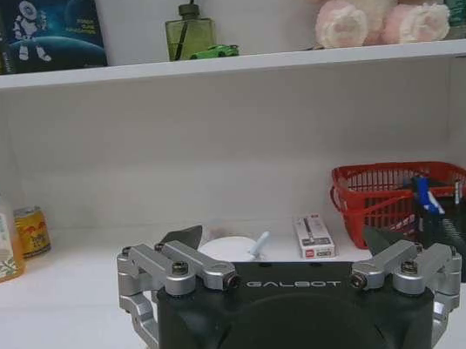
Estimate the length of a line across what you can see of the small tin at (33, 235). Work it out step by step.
Actual size ≈ 9.3 cm
Edges: (26, 208), (38, 254)
Apparent size = √((38 - 26)² + (254 - 208)²) = 48 px
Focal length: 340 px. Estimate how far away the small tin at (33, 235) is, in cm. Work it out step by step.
Distance = focal length · actual size / apparent size = 340 · 9.3 / 48 = 65.9 cm
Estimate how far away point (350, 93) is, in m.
0.708
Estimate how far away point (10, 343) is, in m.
0.435
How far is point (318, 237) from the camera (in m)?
0.627
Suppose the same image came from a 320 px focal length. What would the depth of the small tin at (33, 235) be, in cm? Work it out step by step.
Distance = focal length · actual size / apparent size = 320 · 9.3 / 48 = 62.0 cm
